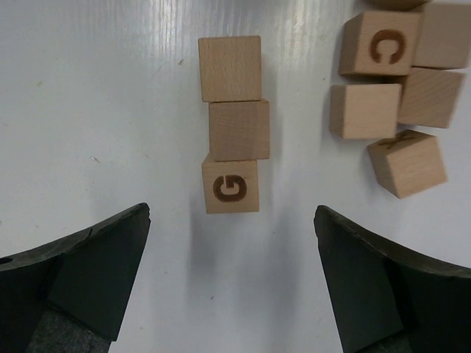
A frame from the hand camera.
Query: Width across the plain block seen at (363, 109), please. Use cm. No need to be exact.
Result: 4 centimetres
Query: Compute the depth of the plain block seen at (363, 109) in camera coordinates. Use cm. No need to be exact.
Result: 16 centimetres
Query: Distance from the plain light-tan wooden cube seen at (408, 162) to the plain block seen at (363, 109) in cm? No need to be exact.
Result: 4 centimetres
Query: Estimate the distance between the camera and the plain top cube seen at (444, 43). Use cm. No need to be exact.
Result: 15 centimetres
